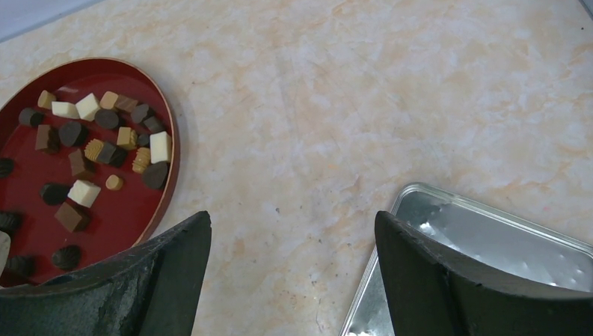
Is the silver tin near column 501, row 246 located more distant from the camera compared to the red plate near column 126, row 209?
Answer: No
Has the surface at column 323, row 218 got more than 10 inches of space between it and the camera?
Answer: Yes
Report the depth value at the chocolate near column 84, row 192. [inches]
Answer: 15.3
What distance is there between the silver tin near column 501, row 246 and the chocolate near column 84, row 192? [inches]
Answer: 17.9
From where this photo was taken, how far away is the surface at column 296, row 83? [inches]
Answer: 15.3
